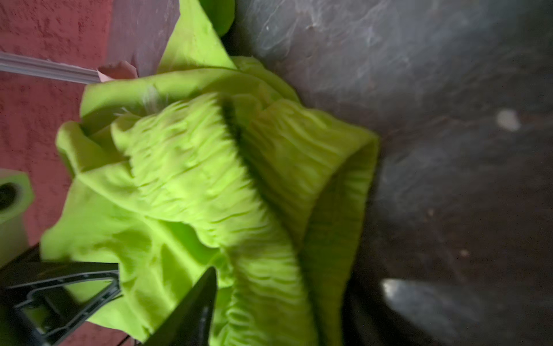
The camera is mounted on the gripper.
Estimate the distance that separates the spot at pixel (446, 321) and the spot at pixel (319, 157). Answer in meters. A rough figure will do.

0.07 meters

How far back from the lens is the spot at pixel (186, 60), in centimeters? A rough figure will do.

15 centimeters

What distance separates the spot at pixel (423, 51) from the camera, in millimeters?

66 millimeters

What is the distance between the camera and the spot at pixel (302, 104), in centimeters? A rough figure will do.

10 centimeters

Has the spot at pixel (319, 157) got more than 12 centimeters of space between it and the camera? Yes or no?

no

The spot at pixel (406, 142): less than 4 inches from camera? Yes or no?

yes

